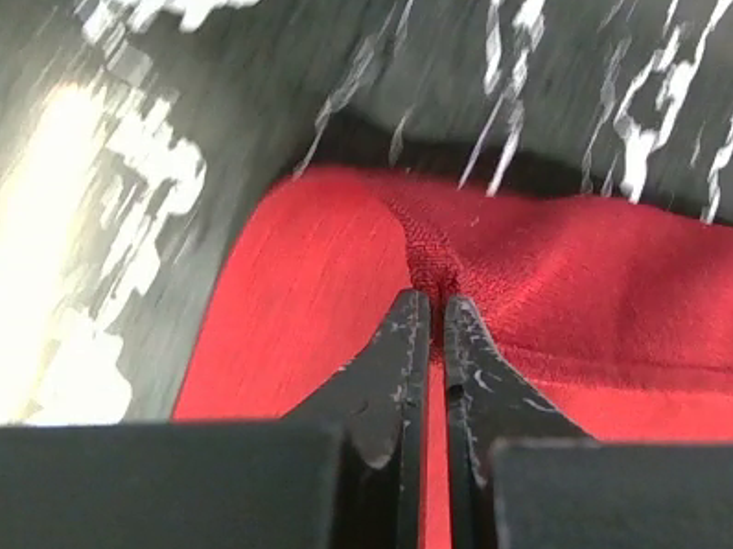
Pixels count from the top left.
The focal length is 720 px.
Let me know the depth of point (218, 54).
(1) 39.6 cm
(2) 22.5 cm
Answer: 2
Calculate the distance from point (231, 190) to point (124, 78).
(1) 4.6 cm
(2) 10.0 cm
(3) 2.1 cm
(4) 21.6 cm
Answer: 1
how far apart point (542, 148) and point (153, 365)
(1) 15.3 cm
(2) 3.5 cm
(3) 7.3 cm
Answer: 1
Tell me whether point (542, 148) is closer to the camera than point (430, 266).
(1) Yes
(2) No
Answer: 2
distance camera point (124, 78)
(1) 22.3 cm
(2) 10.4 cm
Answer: 1
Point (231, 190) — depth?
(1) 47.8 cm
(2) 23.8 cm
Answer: 2
